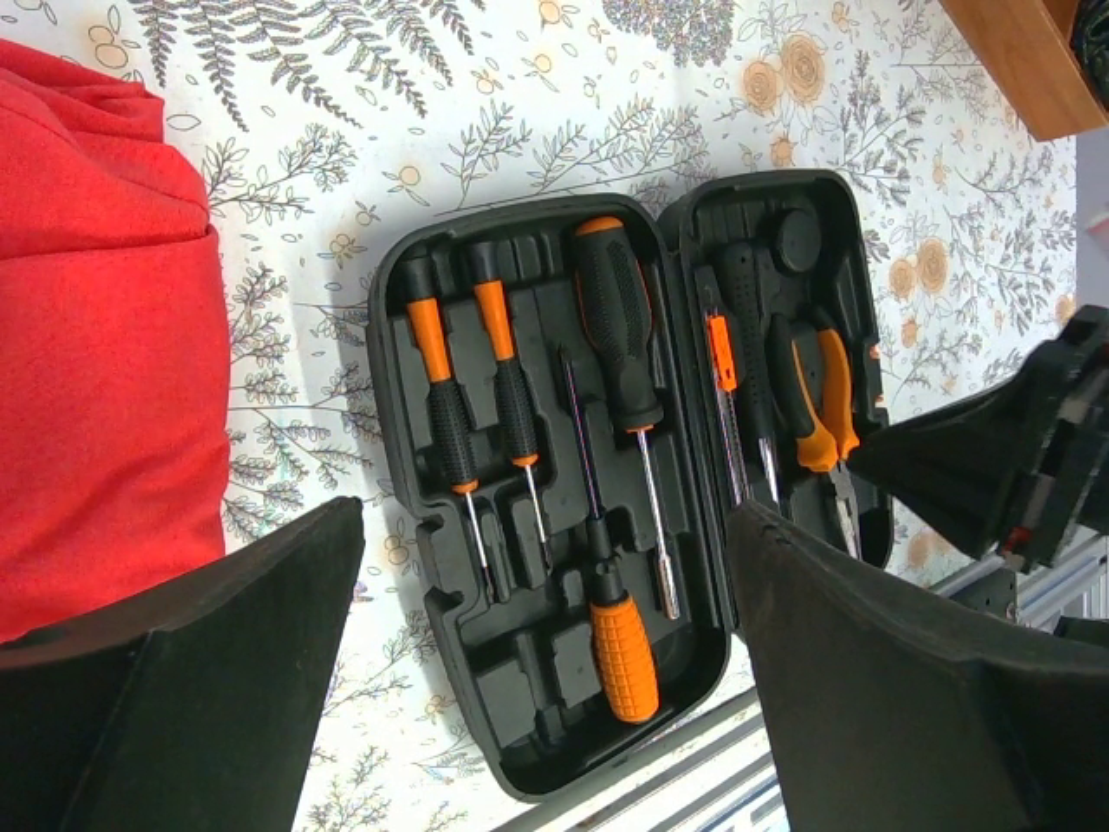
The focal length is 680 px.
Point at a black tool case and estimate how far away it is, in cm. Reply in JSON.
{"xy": [517, 654], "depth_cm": 29.5}
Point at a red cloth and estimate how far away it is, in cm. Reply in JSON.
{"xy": [113, 319], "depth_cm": 19.8}
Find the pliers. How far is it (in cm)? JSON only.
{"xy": [825, 437], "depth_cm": 38.7}
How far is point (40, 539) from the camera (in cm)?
20.1
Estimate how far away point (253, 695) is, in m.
0.10
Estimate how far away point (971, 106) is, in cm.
50.0
